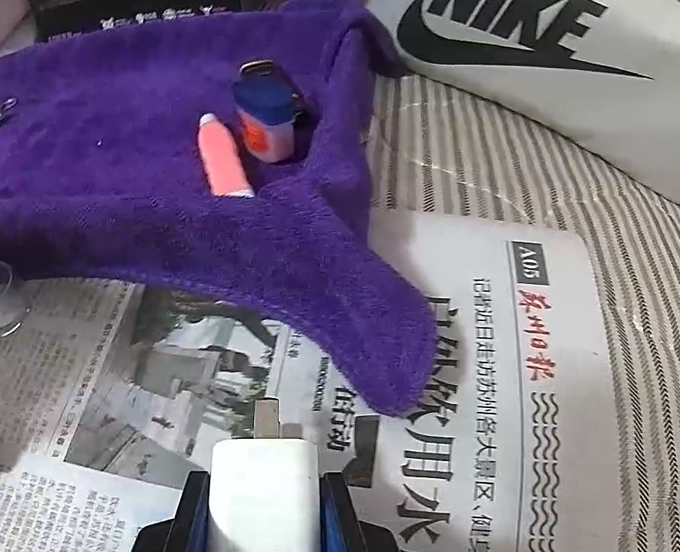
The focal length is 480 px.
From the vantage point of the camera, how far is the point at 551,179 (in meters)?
0.224

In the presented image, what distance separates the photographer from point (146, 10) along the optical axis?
0.352 meters

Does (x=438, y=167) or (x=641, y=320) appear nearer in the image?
(x=641, y=320)

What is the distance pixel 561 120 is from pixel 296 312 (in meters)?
0.197

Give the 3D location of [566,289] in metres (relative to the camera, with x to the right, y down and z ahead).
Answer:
(0.084, 0.002, 0.161)

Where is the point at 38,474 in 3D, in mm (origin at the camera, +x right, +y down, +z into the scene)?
(-95, 60, 117)

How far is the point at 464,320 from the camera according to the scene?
15.6 centimetres

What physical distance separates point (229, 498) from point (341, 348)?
6.0cm

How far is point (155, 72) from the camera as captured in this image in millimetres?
289

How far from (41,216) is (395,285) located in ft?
0.416

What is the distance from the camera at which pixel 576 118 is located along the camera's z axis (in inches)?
9.13

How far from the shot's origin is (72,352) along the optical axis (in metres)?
0.149

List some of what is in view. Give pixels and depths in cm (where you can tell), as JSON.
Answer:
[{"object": "newspaper", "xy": [487, 382], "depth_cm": 14.1}, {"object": "purple towel", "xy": [133, 189]}, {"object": "white charger plug", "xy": [266, 505], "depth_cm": 9.3}]

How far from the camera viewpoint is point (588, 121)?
0.228 m

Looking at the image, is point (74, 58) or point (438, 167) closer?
point (438, 167)

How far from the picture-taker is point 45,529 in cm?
10.6

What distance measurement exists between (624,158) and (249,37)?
238 millimetres

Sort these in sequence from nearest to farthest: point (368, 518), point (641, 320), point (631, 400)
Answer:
point (368, 518) < point (631, 400) < point (641, 320)
